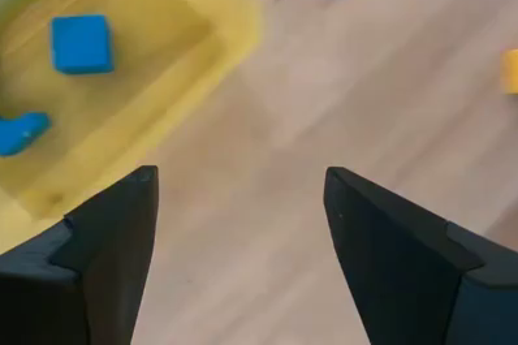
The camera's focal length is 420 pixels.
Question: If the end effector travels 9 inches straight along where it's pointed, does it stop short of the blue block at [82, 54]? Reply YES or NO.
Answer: NO

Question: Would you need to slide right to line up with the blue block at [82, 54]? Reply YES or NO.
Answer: NO

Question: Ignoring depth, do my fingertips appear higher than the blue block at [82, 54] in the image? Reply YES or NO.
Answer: NO

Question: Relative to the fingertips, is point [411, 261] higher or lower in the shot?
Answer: lower

